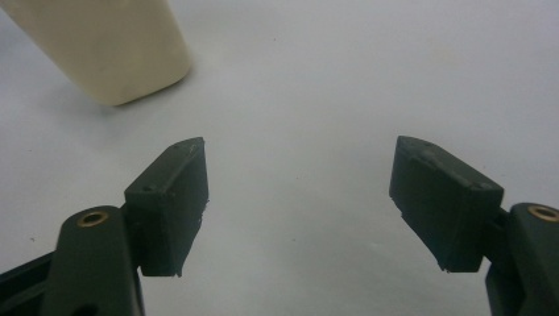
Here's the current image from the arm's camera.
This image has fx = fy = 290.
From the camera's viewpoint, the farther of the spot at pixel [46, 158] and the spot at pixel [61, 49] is the spot at pixel [46, 158].
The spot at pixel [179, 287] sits 5.8 inches from the camera.
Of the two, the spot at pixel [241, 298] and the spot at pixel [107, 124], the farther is the spot at pixel [107, 124].
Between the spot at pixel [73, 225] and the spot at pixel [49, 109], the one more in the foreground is the spot at pixel [73, 225].
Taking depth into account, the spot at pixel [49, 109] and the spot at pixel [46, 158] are 2.0 inches apart.
